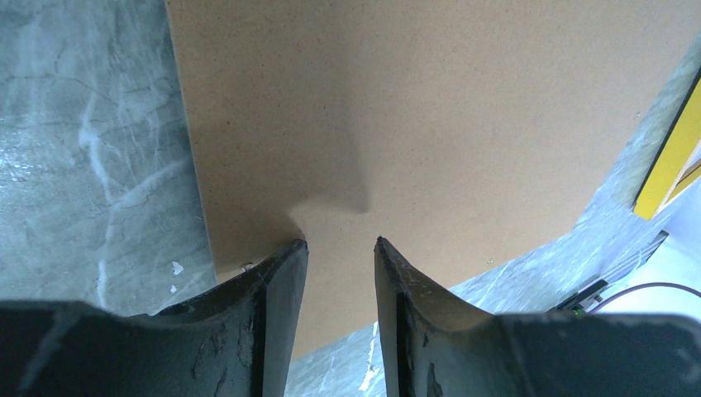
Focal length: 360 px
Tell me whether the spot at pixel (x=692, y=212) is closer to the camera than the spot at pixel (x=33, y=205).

No.

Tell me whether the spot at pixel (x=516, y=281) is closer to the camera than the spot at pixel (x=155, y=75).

No.

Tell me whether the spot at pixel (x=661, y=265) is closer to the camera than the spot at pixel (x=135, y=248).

No.

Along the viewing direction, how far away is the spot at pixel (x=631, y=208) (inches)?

16.0 inches.

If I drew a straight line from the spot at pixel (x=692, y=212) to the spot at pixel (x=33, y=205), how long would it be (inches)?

33.4 inches.

